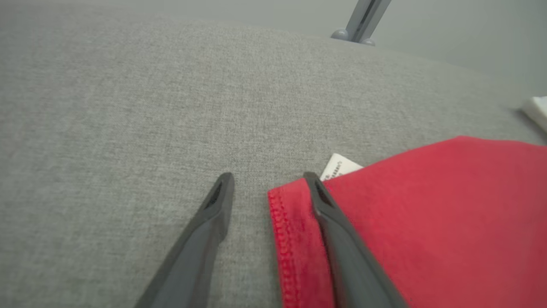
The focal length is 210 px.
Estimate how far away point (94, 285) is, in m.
0.070
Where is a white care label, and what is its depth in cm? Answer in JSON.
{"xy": [339, 167], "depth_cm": 11.6}
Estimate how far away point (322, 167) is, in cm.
11.5
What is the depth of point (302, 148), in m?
0.120
